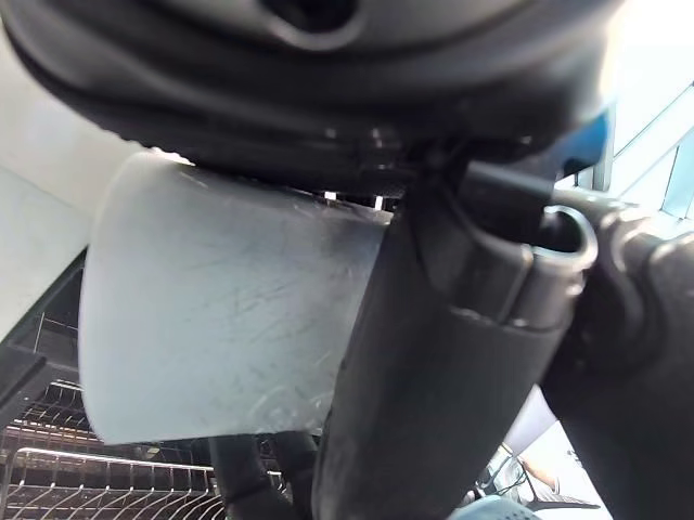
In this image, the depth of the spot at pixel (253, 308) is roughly 7 centimeters.
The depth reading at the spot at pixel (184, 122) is 5 centimeters.
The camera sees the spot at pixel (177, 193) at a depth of 7 centimeters.
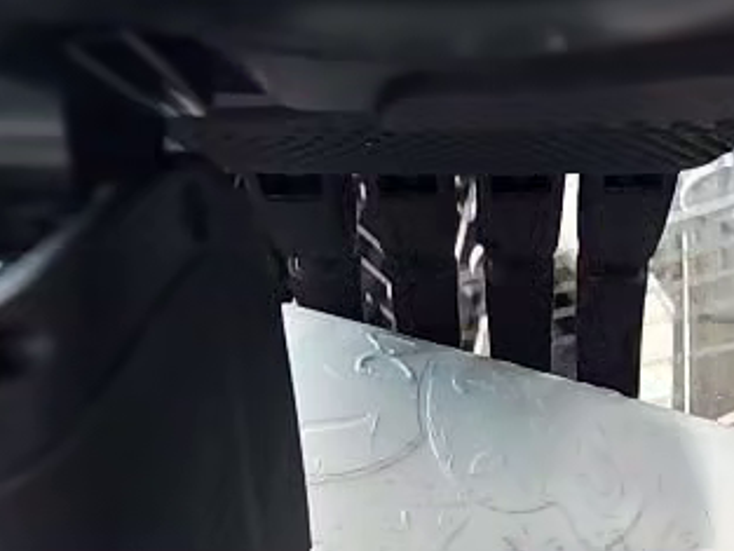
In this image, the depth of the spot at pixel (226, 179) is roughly 7 centimeters.
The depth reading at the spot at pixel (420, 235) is 12 centimeters.
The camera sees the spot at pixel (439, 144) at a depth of 8 centimeters.
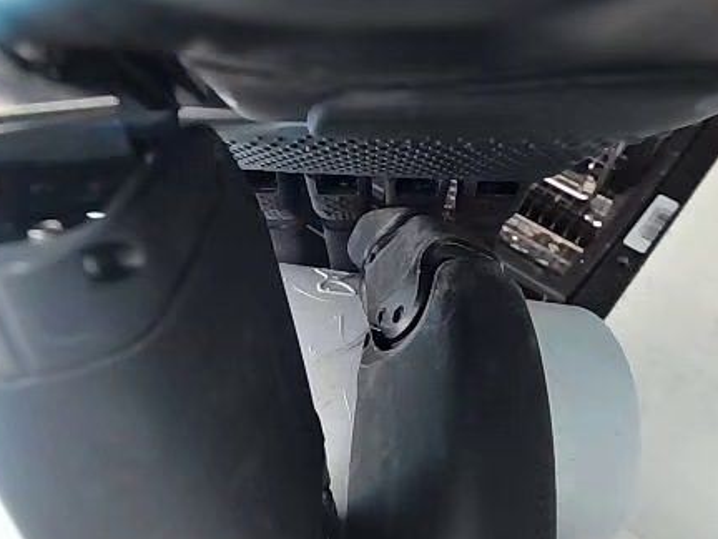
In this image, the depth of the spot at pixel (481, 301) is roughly 8 centimeters.
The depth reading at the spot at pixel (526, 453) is 7 centimeters.
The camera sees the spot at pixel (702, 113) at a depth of 6 centimeters.
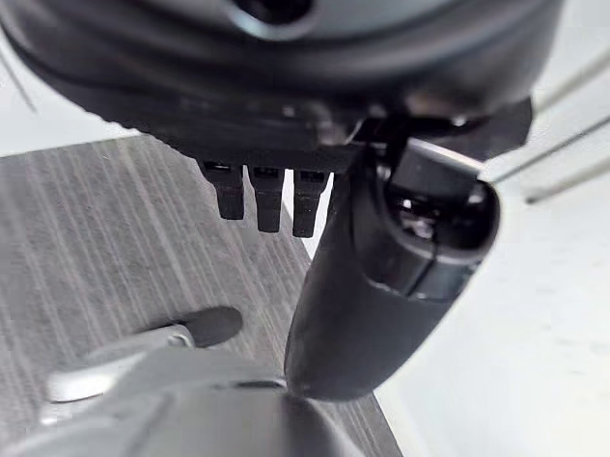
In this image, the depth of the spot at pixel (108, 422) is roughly 17 centimeters.
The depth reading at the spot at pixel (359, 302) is 6 centimeters.
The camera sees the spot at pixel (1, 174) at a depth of 56 centimeters.
